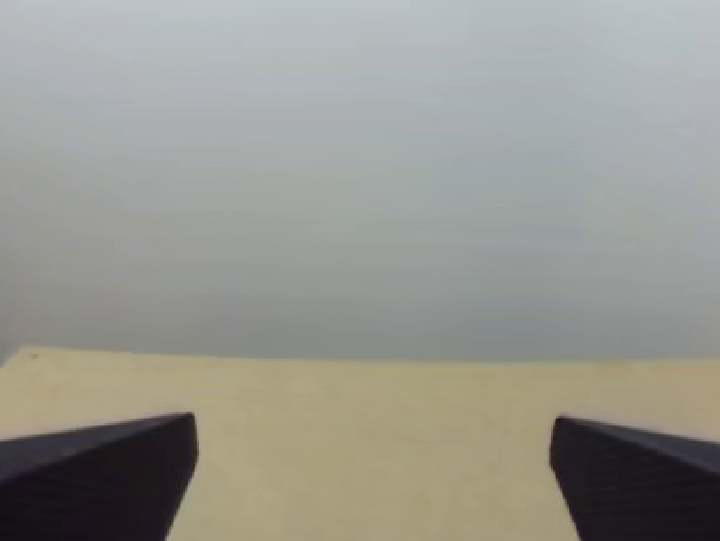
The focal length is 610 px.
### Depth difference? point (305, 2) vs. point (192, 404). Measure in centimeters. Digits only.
22.0

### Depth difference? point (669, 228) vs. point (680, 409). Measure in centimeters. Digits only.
30.5

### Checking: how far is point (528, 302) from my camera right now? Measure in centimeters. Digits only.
70.9

